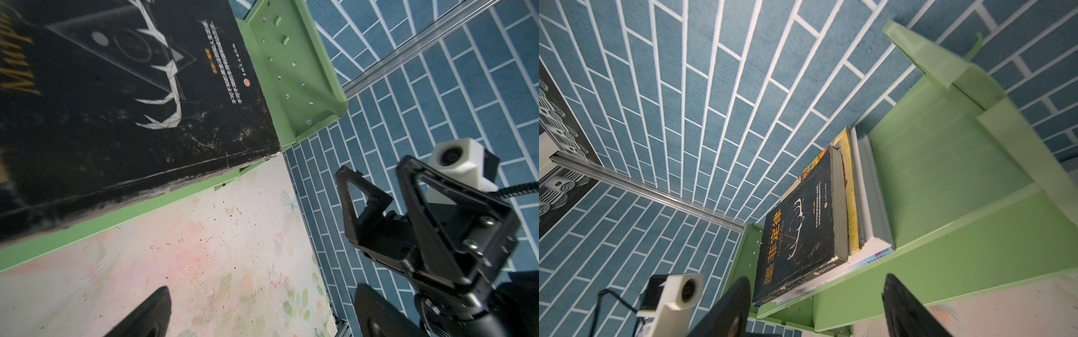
For the fingers to point straight at the black paperback near (116, 88), how much horizontal and vertical travel is needed?

left 2.8 inches, up 3.3 inches

What's the forward offset of the black paperback near (116, 88) from the fingertips along the tool axis?

1.5 inches

